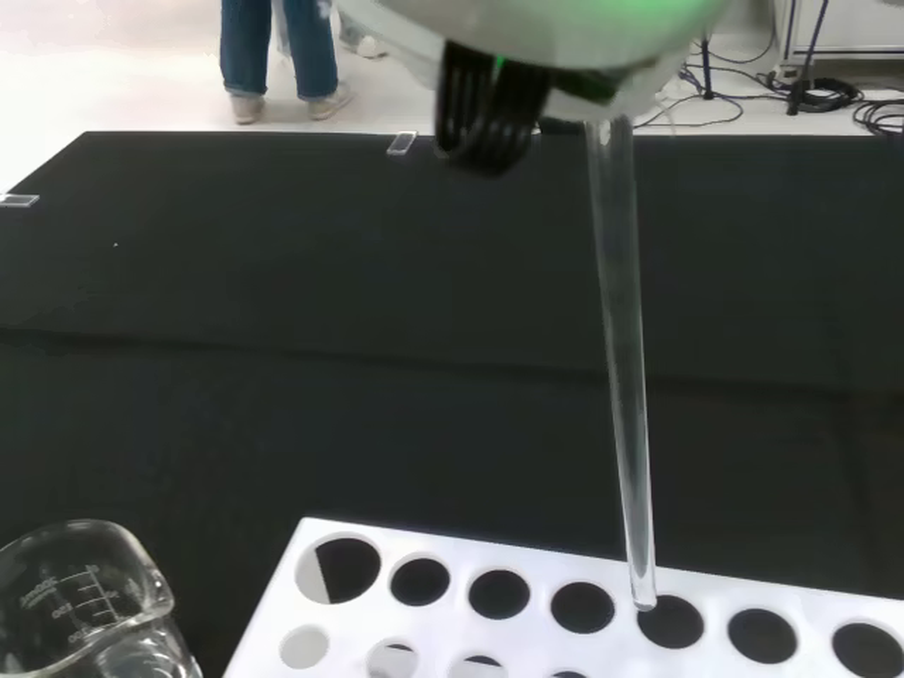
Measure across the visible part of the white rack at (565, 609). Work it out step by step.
Real span ≈ 20.8 cm
Edges: (263, 598), (872, 598)
Span in pixels = 872 - 263 = 609 px
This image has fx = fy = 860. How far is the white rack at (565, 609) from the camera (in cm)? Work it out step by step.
Depth = focal length × real span / span in pixels = 860 × 20.8 / 609 = 29.4 cm
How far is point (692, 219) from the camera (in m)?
0.658
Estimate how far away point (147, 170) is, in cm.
81.5
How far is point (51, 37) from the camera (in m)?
3.566
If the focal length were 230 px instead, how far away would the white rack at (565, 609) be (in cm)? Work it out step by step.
Depth = focal length × real span / span in pixels = 230 × 20.8 / 609 = 7.9 cm
